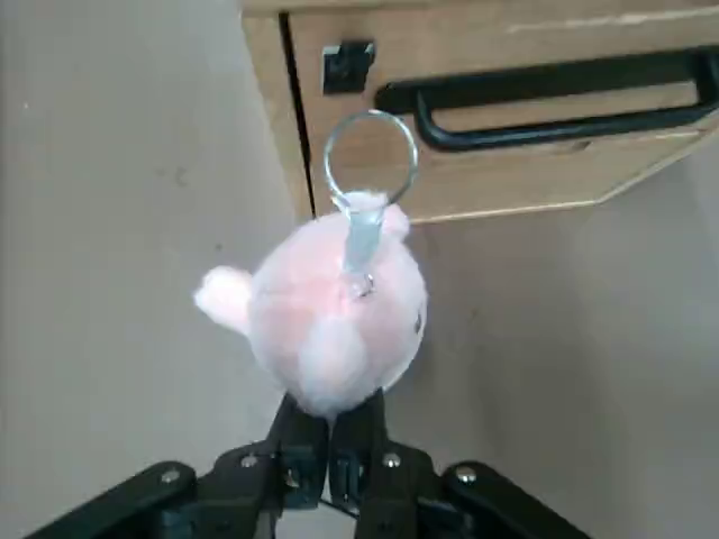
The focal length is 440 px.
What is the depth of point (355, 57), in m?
0.190
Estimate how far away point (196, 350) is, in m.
0.440
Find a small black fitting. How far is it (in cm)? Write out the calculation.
Location: (347, 70)
Edge pixels: (322, 67), (369, 67)
Span in the image = 369 - 322 = 47 px
True span ~ 2.1 cm
Distance from the camera = focal length * true span / span in the image = 440 * 2.1 / 47 = 19.7 cm
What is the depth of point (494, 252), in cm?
47.6
